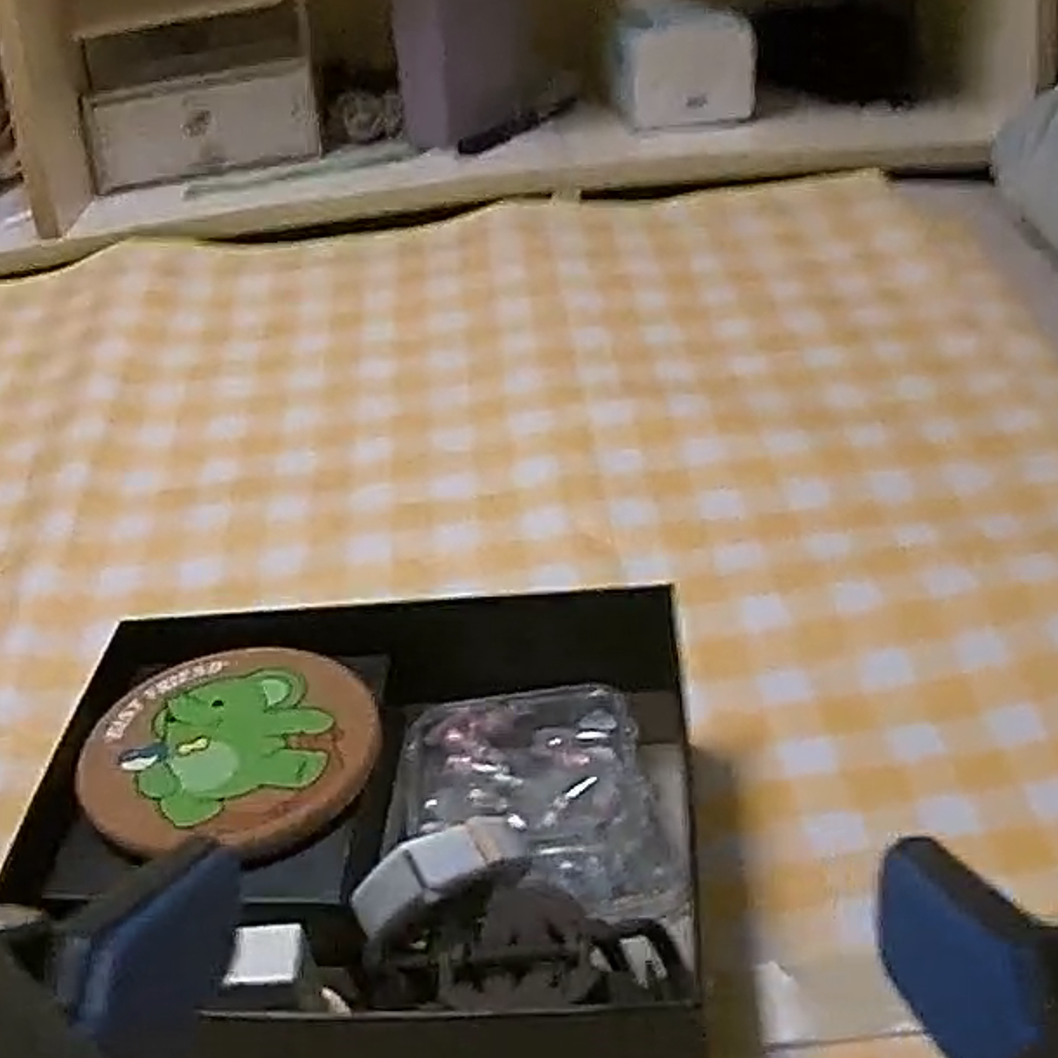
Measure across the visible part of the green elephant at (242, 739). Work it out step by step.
Actual size ≈ 6.3 cm
Endpoints: (135, 777), (323, 711)
Size in pixels = √((323 − 135)² + (777 − 711)²) = 199 px
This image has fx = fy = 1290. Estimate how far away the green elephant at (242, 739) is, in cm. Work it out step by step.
Depth = focal length × actual size / size in pixels = 1290 × 6.3 / 199 = 40.8 cm
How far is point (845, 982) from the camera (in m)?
0.35
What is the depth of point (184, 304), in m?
0.75
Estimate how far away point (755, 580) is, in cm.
52.1
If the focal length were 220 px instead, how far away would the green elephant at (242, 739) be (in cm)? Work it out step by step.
Depth = focal length × actual size / size in pixels = 220 × 6.3 / 199 = 7.0 cm
